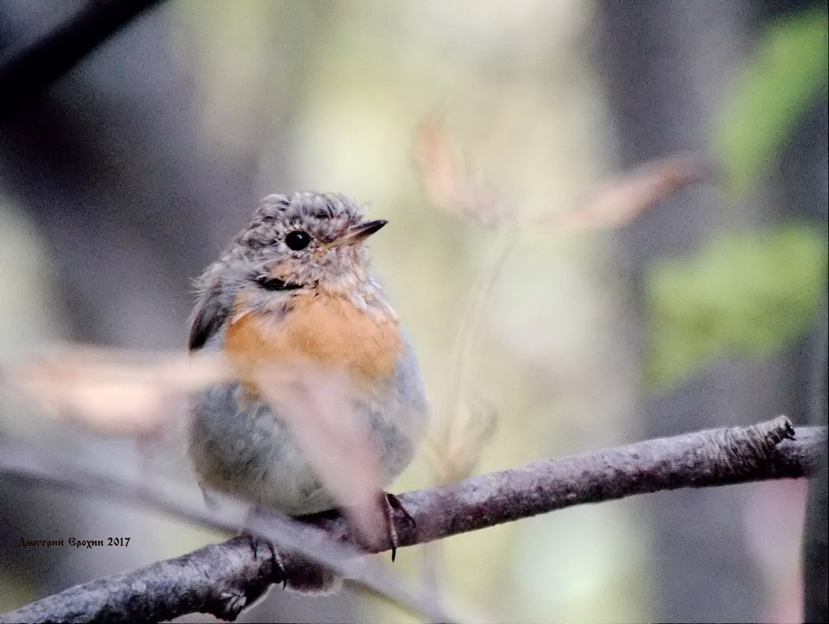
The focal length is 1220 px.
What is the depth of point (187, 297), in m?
0.284
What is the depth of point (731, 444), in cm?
26.7
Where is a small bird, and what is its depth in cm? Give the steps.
Pixel: (301, 332)
Edges: (298, 590), (308, 192)
Span in the image = √((308 - 298)² + (590 - 192)²) = 398 px
Physical span ≈ 9.0 cm
Distance = focal length · physical span / span in the image = 1220 · 9.0 / 398 = 27.6 cm
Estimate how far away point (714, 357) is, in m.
0.294
